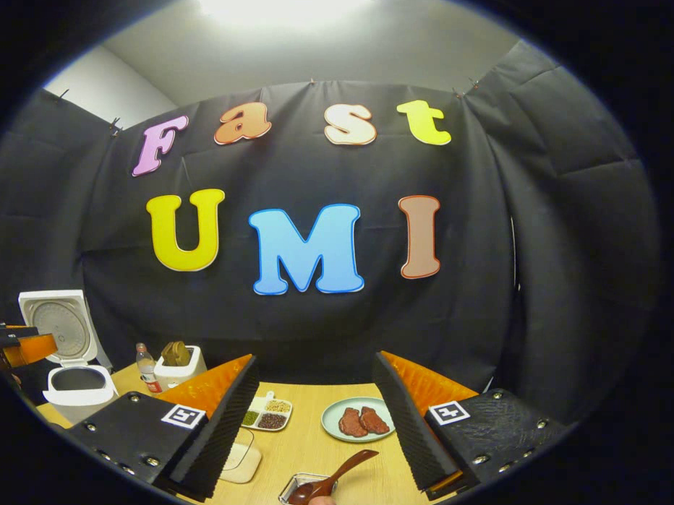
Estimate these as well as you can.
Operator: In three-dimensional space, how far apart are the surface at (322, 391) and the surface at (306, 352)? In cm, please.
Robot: approx. 14.4 centimeters
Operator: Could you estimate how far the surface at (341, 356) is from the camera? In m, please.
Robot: approx. 0.629 meters
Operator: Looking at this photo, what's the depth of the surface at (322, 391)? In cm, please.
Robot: approx. 54.4 centimeters
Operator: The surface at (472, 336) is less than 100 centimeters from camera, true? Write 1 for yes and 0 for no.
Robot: 1
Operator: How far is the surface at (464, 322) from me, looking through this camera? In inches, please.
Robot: approx. 25.7 inches
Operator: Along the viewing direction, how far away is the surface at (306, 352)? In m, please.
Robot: approx. 0.621 meters
